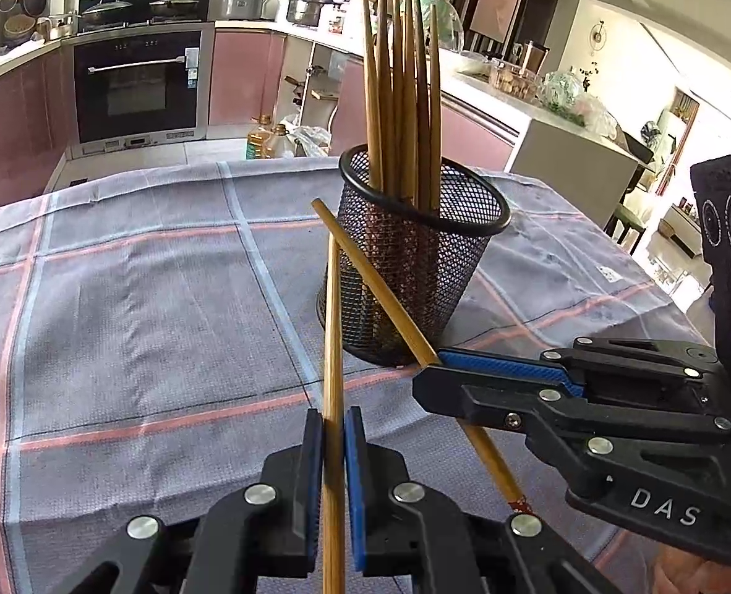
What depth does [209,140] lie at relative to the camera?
2.139m

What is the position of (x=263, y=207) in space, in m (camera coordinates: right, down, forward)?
(-0.083, -0.075, 0.303)

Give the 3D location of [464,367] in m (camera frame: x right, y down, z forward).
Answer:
(0.037, 0.026, 0.137)

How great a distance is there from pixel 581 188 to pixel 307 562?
1020mm

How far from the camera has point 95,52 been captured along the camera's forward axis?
1372 mm

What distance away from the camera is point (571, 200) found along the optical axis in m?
0.849

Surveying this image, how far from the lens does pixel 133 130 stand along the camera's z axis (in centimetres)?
183.8

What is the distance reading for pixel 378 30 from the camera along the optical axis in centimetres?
19.0

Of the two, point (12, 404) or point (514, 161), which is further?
point (514, 161)

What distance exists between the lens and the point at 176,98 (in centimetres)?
185.1

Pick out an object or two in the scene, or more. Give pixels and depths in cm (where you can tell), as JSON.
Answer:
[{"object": "black mesh holder", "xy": [417, 287]}, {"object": "bamboo chopstick", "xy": [330, 355]}, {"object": "grey checked tablecloth", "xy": [112, 325], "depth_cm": 18.4}]

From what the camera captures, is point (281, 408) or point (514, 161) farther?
point (514, 161)

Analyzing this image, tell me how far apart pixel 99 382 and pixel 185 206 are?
17.0cm

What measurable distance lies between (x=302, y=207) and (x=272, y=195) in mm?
29

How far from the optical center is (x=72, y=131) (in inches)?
62.48

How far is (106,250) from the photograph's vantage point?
8.76 inches

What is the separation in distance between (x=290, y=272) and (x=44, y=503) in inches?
8.07

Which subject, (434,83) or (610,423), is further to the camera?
(434,83)
